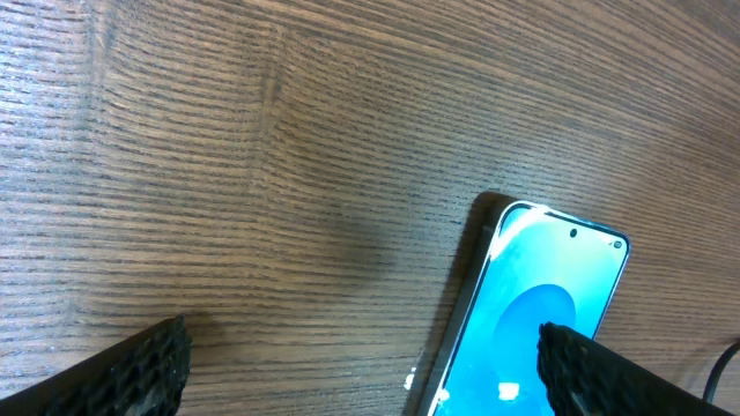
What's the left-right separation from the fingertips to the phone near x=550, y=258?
67 millimetres right
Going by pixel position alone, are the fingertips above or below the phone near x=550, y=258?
below
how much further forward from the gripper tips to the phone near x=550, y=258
44 millimetres
